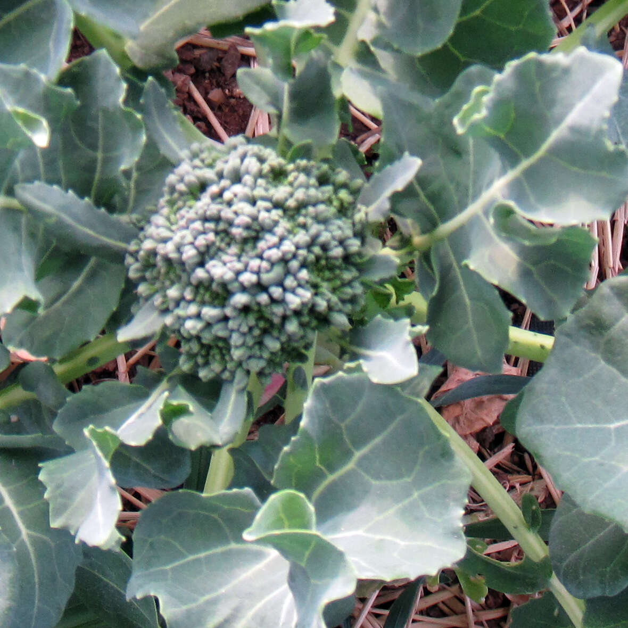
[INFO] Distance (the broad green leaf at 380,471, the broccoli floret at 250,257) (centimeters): 10.6
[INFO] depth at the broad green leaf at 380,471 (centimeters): 46.6
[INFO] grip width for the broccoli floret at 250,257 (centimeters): 10.2
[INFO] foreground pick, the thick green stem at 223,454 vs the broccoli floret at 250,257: broccoli floret
